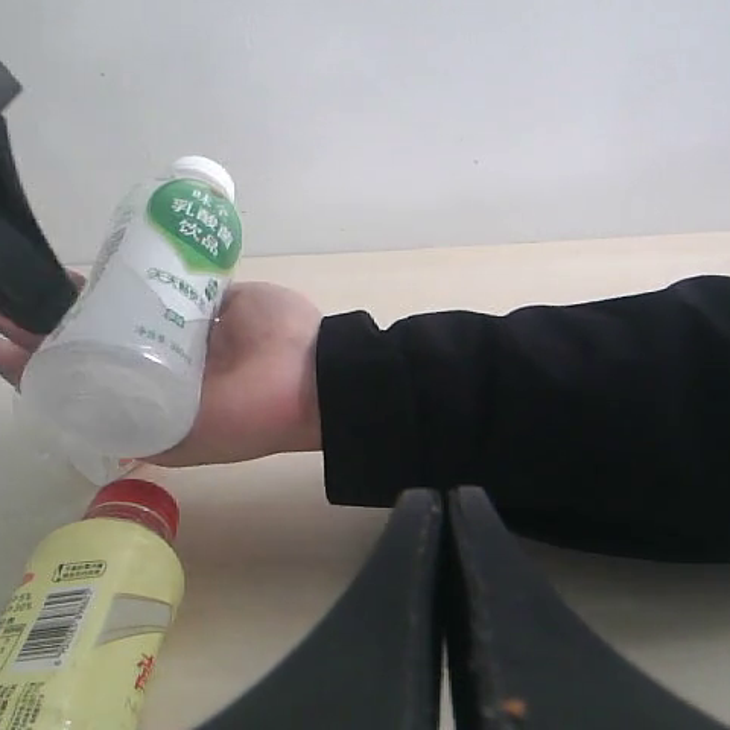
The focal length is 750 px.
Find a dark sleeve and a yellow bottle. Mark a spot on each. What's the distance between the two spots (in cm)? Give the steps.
Dark sleeve: at (707, 417), depth ≈ 28.3 cm
Yellow bottle: at (69, 654), depth ≈ 25.6 cm
Gap in the image plane ≈ 23.9 cm
Depth gap = 28.3 − 25.6 = 2.7 cm
Straight-line distance = √(gap in the image plane² + depth gap²) = √(23.9² + 2.7²) = 24.1 cm
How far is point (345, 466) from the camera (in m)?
0.293
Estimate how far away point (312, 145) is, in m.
0.649
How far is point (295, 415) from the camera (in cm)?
29.3
